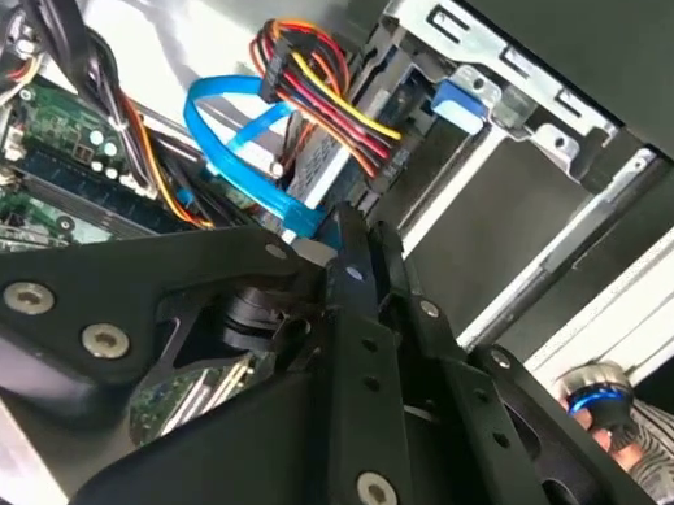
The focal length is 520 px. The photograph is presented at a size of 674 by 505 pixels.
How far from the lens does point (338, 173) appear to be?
0.188 metres

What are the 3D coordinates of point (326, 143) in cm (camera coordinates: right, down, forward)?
(-0.4, -4.5, 21.6)

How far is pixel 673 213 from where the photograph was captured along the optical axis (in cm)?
17.2

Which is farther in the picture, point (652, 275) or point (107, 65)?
point (652, 275)

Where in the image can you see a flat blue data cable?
(255, 127)

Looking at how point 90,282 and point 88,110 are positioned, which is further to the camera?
point 88,110

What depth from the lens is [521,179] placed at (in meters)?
0.250

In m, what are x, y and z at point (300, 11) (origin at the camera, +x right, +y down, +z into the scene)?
(-0.021, -0.137, 0.293)

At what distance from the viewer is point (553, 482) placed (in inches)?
4.05

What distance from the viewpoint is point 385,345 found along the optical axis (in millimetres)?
95

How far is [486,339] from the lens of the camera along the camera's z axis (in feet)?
0.663

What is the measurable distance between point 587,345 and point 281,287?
1.338ft

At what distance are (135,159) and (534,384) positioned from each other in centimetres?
22.1

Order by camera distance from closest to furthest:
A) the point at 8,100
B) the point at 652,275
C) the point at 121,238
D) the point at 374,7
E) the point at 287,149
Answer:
1. the point at 374,7
2. the point at 287,149
3. the point at 8,100
4. the point at 121,238
5. the point at 652,275

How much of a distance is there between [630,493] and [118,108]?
243 mm

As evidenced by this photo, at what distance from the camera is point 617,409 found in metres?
0.428

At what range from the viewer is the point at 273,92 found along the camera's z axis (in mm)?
170

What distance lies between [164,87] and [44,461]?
0.946ft
